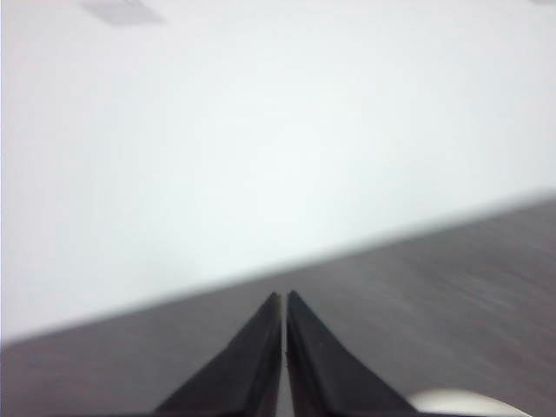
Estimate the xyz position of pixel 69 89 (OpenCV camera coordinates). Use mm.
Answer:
(-315, -176, 579)

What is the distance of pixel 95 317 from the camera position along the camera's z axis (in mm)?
688

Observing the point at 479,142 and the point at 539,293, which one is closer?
the point at 539,293

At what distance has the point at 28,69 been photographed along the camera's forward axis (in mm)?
555

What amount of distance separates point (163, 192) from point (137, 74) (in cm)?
19.0

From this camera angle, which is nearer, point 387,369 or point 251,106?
point 387,369

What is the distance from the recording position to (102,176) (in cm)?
62.7

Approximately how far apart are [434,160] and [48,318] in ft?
2.661

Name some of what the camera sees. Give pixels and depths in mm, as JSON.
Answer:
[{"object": "white plate", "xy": [456, 404], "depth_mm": 454}]

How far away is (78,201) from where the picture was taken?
626 mm

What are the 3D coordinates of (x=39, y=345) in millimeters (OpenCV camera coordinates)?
(-399, 222, 644)

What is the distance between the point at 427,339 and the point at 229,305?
0.336m

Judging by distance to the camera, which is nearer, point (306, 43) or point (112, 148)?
point (112, 148)

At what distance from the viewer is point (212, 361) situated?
8.2cm

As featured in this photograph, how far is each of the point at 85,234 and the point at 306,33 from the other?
0.500 m

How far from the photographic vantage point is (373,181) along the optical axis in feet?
2.726

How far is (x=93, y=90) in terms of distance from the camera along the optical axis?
591mm

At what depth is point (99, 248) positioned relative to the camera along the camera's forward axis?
65.7 cm
